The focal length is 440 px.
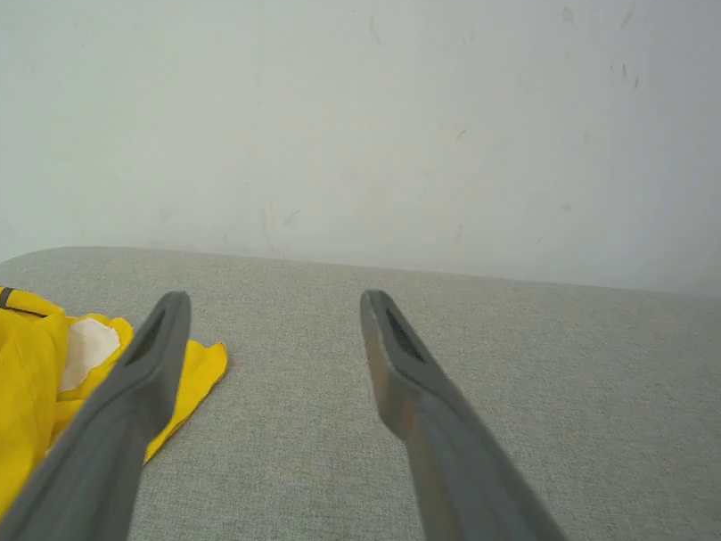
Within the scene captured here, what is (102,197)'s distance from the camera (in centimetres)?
58.5

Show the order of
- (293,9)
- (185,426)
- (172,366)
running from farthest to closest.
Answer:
(293,9) > (185,426) > (172,366)

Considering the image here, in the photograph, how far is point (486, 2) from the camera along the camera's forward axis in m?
0.490

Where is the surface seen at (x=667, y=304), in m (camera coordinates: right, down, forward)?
(0.314, 0.035, 0.493)

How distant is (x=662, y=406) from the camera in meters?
0.338

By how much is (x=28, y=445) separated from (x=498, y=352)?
332 mm

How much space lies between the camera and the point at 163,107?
20.78 inches

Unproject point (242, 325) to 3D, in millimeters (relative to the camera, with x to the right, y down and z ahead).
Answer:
(-100, 47, 360)

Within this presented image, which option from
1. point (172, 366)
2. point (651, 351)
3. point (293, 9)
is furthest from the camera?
point (293, 9)

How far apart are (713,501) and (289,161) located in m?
0.504

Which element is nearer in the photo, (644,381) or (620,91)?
(644,381)

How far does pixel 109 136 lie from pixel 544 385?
0.579 m

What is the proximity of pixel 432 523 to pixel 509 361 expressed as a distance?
31.3cm

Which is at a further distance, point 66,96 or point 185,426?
point 66,96

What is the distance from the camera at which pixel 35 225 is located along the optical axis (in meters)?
0.605

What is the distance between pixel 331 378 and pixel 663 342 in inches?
11.99

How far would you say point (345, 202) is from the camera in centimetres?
59.9

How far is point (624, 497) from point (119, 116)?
2.071 ft

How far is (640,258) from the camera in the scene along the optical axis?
64.9 centimetres

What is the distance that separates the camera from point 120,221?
0.605 metres

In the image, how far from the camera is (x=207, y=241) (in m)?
0.624

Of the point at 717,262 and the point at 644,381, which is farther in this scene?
the point at 717,262

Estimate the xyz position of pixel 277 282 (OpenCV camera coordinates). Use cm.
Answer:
(-8.4, 1.2, 43.2)
